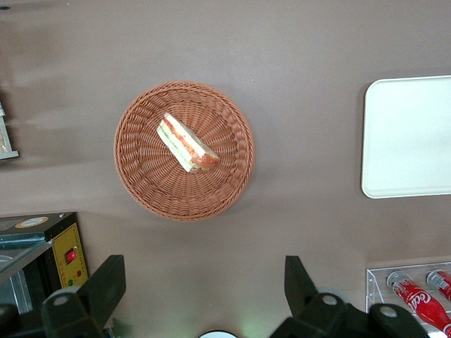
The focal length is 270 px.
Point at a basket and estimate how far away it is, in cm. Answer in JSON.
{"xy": [177, 195], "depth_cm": 62.7}
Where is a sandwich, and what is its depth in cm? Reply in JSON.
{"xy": [193, 154], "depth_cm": 49.9}
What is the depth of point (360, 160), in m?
0.62
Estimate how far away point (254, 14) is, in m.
0.56
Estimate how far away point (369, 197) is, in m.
0.64
